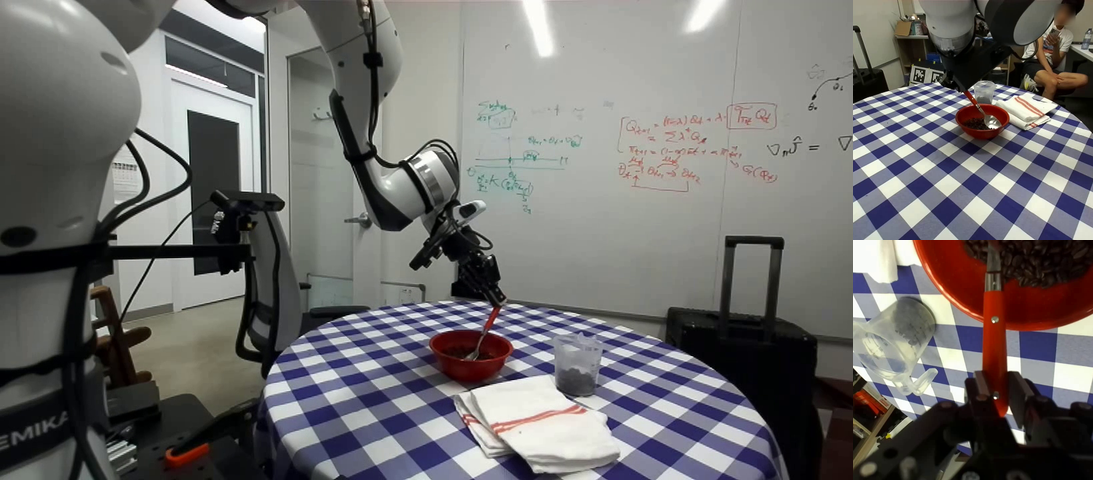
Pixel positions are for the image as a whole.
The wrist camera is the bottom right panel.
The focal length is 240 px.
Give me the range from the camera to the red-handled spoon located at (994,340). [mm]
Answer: Around 161 mm.
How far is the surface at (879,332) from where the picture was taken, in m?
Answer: It's about 0.249 m away.
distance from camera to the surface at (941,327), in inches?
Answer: 12.8 in from the camera.
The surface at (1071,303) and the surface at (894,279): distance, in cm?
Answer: Looks like 18.3 cm.
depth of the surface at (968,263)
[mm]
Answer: Roughly 227 mm from the viewpoint.
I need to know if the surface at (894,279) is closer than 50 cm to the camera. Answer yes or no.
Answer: Yes.
